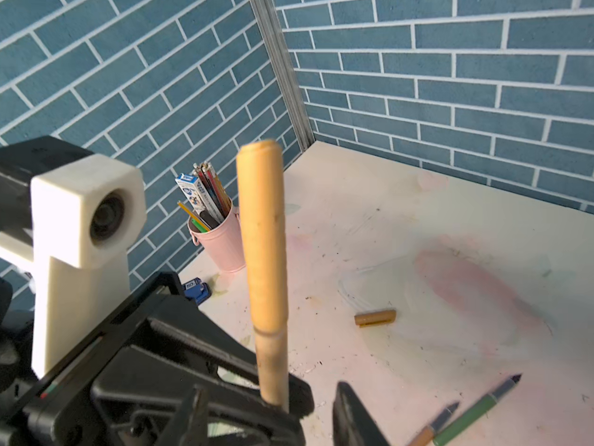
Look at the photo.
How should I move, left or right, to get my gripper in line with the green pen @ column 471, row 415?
Right!
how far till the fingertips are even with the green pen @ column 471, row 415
16.1 centimeters more.
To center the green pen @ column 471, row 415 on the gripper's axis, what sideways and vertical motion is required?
Move 23.0 centimeters right and 25.2 centimeters down.
